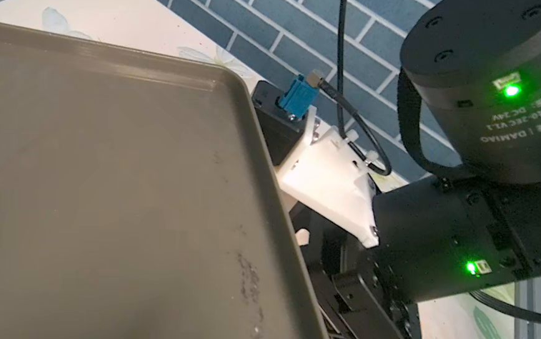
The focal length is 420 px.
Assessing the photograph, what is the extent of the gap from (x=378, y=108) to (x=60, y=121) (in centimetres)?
55.8

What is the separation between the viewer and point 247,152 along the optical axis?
19.5 cm

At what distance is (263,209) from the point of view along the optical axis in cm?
17.8

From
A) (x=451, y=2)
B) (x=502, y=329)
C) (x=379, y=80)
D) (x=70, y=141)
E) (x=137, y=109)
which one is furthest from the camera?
(x=379, y=80)

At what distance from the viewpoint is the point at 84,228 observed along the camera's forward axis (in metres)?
0.13

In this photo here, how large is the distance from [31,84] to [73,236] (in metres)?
0.07

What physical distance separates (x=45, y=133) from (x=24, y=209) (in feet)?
0.11

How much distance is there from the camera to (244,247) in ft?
0.53

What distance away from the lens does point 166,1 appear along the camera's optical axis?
664mm

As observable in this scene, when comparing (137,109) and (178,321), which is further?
(137,109)

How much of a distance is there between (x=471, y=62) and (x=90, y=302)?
0.491ft

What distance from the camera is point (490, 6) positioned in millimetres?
184

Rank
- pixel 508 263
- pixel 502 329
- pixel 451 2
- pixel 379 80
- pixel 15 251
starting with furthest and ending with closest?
pixel 379 80 → pixel 502 329 → pixel 508 263 → pixel 451 2 → pixel 15 251

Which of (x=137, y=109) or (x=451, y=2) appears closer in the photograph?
(x=137, y=109)

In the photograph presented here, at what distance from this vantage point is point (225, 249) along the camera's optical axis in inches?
6.15

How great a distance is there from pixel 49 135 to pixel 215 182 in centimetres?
6.9

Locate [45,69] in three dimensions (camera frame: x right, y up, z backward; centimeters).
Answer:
(-9.4, 4.0, -15.9)

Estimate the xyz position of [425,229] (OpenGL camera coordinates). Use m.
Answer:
(0.069, -0.026, -0.233)

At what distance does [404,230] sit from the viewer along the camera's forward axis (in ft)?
0.78

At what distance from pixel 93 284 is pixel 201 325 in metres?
0.04

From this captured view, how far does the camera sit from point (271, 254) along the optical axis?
16.8 centimetres

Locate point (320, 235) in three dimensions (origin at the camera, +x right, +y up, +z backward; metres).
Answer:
(0.023, -0.033, -0.245)

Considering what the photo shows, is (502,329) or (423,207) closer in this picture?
(423,207)
